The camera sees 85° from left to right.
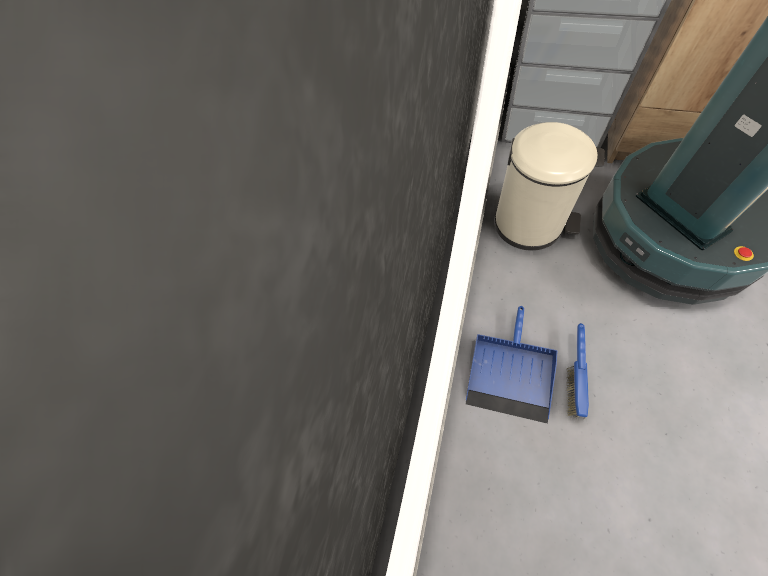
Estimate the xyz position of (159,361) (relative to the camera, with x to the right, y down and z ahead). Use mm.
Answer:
(-85, 28, 157)

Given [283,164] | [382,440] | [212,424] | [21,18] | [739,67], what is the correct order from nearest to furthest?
[21,18] < [212,424] < [283,164] < [382,440] < [739,67]

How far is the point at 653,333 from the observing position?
1.328 m

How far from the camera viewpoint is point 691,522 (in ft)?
3.551

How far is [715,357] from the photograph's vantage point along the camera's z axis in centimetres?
127.6

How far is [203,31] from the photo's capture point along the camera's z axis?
0.485 ft

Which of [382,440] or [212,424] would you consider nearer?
[212,424]

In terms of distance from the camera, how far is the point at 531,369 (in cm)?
130.2

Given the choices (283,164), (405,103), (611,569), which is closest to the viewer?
(283,164)

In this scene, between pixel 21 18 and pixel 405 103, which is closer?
pixel 21 18

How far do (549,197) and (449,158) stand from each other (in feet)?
1.258

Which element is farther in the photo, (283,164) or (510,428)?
(510,428)

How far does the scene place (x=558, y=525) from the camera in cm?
110.4

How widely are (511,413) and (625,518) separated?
37.6 cm

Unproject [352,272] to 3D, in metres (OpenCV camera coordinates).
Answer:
(-0.030, -0.015, 0.391)

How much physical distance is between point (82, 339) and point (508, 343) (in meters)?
1.284

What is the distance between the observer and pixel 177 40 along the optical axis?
5.40 inches

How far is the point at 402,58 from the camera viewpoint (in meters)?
0.425

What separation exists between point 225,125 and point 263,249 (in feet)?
0.221

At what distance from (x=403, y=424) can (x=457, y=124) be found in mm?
850

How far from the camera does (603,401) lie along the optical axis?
1.243 metres

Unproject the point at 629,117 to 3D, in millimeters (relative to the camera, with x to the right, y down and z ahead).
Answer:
(884, -614, 1499)

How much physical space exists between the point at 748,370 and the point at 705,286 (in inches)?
11.64
